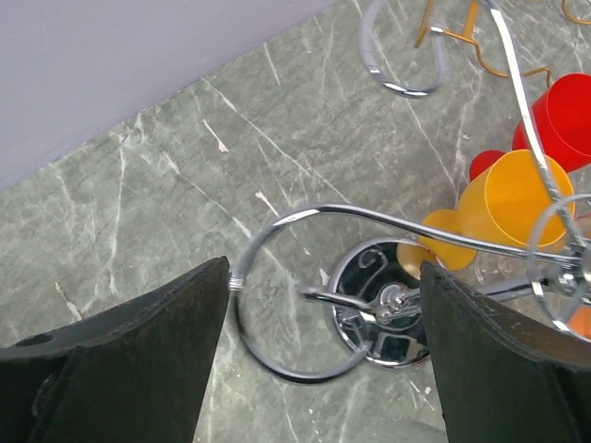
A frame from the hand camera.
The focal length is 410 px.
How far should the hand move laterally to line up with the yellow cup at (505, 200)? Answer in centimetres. Right 16.9 cm.
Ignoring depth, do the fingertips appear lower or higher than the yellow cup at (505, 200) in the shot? Lower.
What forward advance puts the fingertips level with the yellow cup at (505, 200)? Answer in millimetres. 190 mm.
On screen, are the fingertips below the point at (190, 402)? No.
